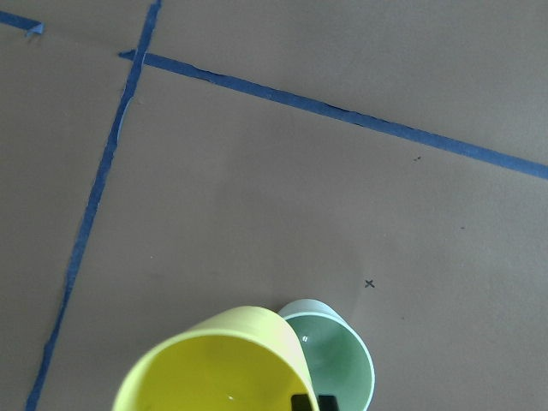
[request] Tell me the distance between the spot at pixel (56, 370) and the spot at pixel (399, 109). Give it in cm. A rough figure will do.
[reply] 36
[request] Which is the more faraway one, the spot at pixel (183, 180) or the yellow cup at (215, 364)? If something is missing from the image, reply skip.
[reply] spot at pixel (183, 180)
